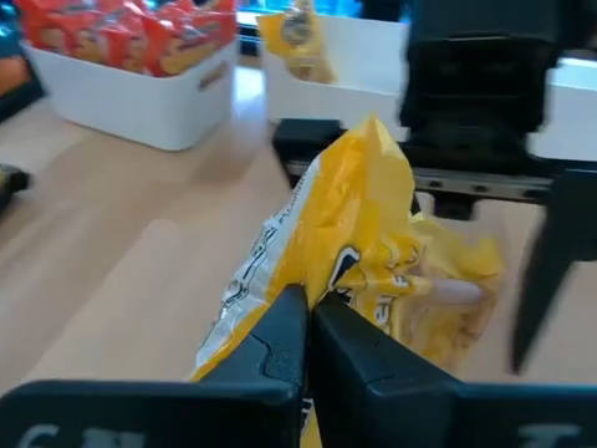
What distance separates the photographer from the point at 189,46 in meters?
0.34

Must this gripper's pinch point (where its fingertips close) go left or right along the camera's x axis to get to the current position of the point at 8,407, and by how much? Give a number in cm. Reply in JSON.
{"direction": "left", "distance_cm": 2.6}

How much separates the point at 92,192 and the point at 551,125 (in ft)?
1.44

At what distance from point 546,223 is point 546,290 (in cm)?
2.7

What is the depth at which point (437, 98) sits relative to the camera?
0.19 metres

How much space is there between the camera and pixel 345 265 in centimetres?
10.6

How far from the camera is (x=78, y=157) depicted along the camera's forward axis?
0.39 metres

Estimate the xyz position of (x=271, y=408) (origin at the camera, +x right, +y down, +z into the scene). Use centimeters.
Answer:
(-0.2, 1.6, 3.5)

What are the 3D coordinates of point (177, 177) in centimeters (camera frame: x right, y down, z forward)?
(-11.6, -4.4, 37.5)

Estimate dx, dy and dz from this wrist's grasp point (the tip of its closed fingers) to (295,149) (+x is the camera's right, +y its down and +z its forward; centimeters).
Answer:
(-0.3, -5.8, 10.0)

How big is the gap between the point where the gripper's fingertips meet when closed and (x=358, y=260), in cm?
1.9

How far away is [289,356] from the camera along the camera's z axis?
0.217 ft

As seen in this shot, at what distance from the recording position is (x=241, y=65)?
56.8cm

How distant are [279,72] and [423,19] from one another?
0.893ft

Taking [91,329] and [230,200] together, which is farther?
[230,200]

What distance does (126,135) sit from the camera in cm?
40.7

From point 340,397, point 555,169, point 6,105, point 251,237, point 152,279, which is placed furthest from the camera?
point 6,105

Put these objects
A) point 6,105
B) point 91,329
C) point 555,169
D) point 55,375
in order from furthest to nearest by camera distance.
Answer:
point 6,105
point 91,329
point 55,375
point 555,169

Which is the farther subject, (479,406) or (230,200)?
(230,200)

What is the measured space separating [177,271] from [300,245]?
21.2 centimetres

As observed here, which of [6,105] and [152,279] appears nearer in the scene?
[152,279]

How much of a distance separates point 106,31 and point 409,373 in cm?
38.5

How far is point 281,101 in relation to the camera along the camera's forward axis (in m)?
0.44

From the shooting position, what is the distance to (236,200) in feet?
1.17

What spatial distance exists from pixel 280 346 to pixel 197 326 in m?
0.21

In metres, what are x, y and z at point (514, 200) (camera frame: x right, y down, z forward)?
(0.100, -0.011, 0.196)

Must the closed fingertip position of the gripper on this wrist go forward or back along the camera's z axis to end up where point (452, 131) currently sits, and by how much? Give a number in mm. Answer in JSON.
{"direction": "forward", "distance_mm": 82}
